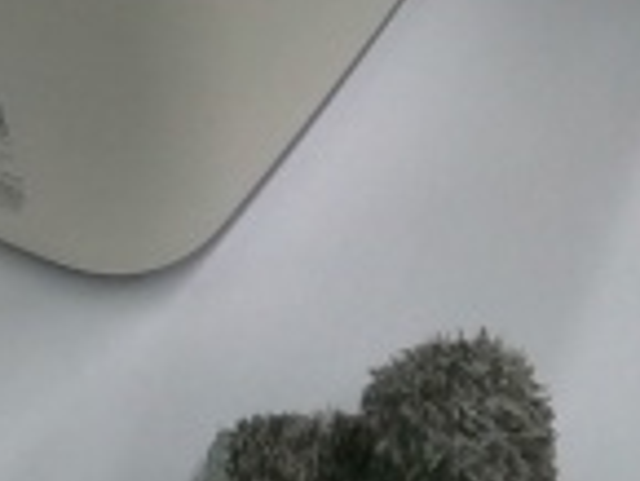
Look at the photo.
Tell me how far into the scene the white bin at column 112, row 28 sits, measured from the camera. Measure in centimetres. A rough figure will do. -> 18
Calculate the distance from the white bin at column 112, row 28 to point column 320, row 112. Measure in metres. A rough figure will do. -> 0.13
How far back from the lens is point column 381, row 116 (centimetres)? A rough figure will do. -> 31
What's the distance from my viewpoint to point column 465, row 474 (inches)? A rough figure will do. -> 6
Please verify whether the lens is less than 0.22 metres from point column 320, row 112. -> no
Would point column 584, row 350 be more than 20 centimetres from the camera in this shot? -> yes
